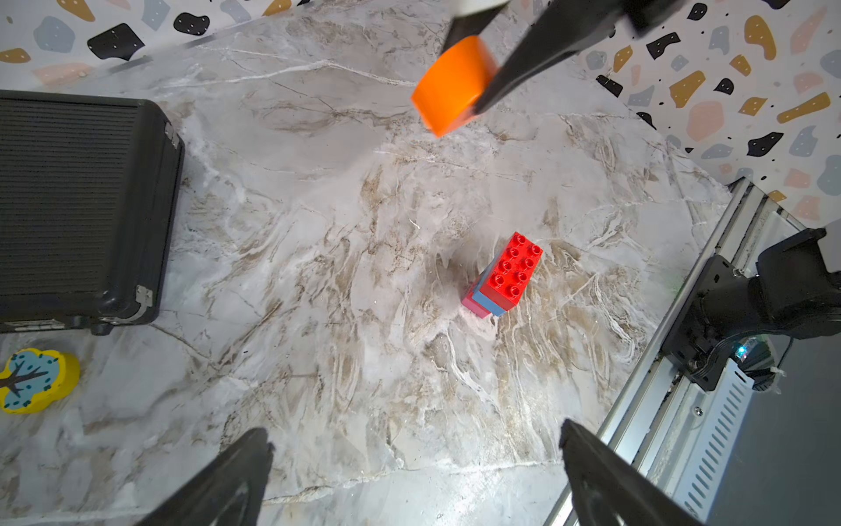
How far are the gripper fingertips from the black case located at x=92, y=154 in centimetres?
~37.2 cm
